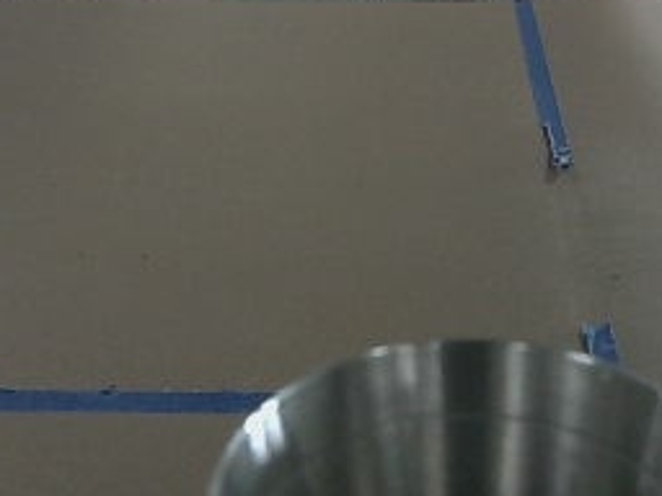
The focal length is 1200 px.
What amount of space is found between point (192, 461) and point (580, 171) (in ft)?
0.70

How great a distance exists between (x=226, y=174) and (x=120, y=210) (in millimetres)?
47

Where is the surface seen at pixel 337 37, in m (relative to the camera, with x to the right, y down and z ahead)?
(0.003, -0.109, 0.616)

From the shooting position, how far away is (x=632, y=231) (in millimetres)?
408

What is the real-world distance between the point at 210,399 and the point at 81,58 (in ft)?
1.02

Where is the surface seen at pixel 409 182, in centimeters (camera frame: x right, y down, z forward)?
(3.0, -2.5, 45.2)

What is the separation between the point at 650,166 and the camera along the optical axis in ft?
1.50

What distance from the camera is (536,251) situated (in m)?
0.40

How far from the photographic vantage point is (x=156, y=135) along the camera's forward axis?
0.50 metres

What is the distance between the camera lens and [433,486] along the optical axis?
0.15 metres

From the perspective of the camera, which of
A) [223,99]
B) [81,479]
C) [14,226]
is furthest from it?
[223,99]

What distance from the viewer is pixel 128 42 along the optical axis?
2.024 feet

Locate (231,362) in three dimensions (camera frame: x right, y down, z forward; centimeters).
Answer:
(-2.8, 3.2, 34.6)

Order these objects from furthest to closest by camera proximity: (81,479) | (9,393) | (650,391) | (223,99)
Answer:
(223,99) > (9,393) > (81,479) > (650,391)

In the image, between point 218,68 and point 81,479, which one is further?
point 218,68

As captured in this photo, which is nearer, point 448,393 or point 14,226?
point 448,393

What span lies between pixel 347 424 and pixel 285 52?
46.9cm

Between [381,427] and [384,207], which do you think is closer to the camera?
[381,427]

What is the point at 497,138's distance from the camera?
1.601ft

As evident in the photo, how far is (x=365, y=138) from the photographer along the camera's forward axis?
0.49 meters

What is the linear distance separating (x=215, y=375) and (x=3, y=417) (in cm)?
5.6

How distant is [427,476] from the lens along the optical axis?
14.8cm

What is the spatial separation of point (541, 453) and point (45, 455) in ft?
0.64
